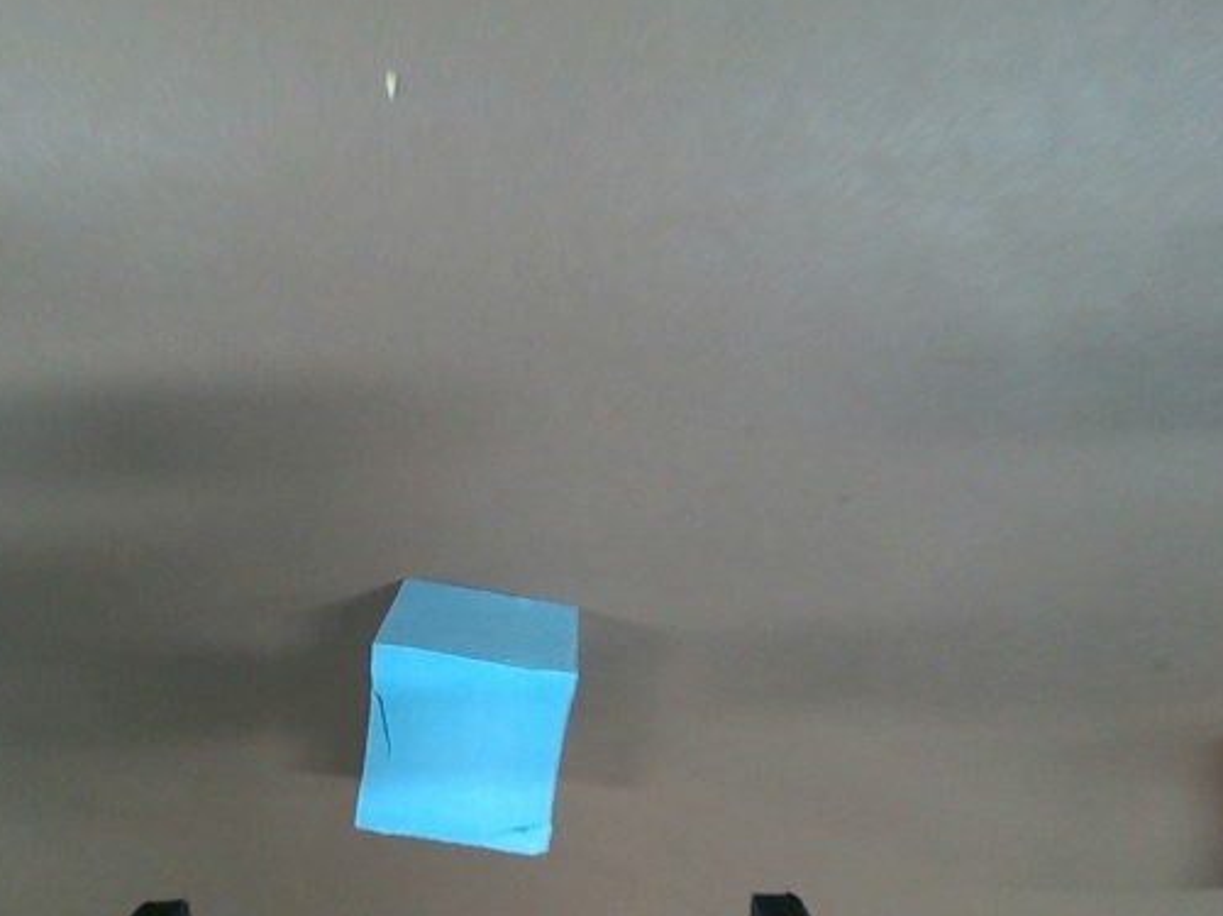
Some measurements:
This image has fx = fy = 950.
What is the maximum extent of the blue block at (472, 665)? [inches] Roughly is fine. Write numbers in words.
three inches
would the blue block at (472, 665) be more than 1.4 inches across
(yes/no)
yes
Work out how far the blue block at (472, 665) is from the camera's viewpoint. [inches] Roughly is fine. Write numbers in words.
ten inches
